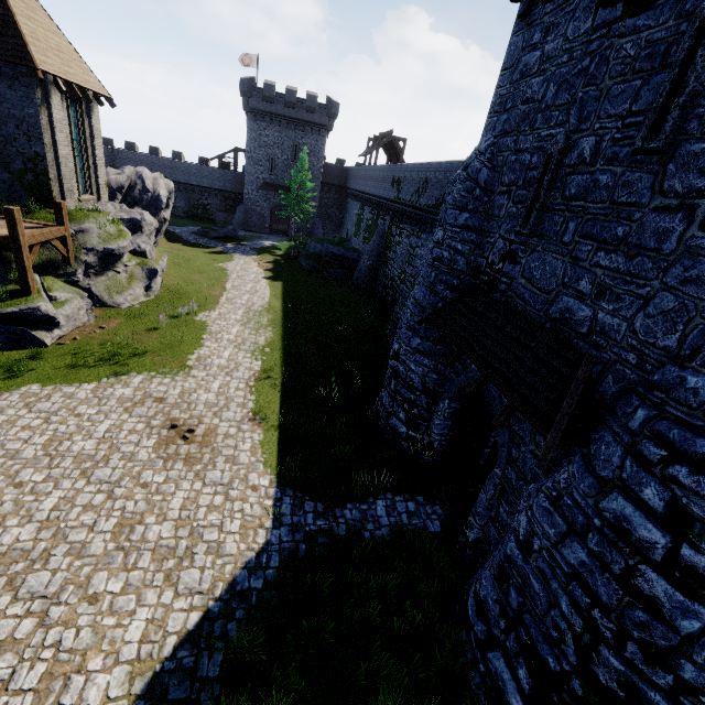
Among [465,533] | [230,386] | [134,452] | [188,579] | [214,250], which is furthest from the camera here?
[214,250]

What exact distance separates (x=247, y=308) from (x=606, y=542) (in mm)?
20362

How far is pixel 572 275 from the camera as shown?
6988mm

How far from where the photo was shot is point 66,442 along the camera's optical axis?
32.8 feet

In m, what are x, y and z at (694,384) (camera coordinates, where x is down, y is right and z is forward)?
(0.42, 4.43, 4.57)

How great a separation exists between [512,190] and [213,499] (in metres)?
11.2

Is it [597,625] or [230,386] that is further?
[230,386]

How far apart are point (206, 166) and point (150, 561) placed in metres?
52.1

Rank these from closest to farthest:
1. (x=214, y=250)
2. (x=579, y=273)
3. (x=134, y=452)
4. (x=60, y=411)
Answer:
(x=579, y=273), (x=134, y=452), (x=60, y=411), (x=214, y=250)

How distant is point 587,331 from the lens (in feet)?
21.4

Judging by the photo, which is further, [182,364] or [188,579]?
[182,364]

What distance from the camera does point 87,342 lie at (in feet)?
49.0

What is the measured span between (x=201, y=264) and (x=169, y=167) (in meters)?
28.8

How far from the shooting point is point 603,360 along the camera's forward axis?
6.18 m

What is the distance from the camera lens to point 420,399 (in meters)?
12.2

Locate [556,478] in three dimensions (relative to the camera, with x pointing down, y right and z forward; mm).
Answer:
(2275, 3686, 6359)

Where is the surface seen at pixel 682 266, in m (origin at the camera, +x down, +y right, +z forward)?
(-1.25, 4.77, 5.10)

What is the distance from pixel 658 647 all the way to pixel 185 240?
39.2m

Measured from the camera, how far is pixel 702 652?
4.16m

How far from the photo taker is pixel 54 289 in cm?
1523

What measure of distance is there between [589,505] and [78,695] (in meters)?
8.65

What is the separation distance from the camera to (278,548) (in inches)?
339

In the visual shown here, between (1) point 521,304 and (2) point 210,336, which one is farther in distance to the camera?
(2) point 210,336
